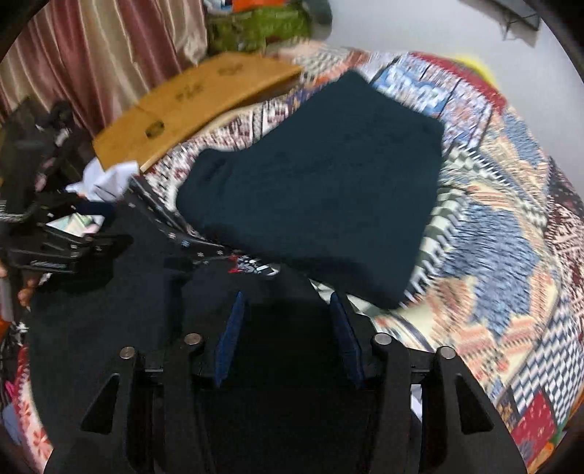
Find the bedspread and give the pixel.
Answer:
(492,237)

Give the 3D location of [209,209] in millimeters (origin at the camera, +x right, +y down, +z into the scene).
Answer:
(-72, -31, 204)

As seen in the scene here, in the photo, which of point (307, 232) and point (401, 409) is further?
point (307, 232)

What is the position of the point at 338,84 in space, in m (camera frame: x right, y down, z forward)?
(0.083, -0.249, 0.286)

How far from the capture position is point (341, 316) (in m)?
0.09

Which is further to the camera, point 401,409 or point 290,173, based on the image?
point 290,173

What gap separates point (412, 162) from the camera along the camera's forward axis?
222mm

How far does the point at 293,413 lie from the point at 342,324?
0.149ft

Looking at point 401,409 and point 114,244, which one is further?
point 114,244

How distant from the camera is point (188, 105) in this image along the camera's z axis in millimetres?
404

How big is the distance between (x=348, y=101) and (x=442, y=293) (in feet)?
0.93

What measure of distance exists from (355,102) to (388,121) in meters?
0.06

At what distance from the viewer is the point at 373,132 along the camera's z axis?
0.818 ft

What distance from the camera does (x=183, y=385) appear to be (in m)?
0.05

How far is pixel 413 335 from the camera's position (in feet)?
0.34

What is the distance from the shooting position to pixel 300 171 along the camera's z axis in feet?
0.74

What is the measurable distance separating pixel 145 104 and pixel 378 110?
23.38 inches

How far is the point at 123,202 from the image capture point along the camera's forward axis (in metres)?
0.22
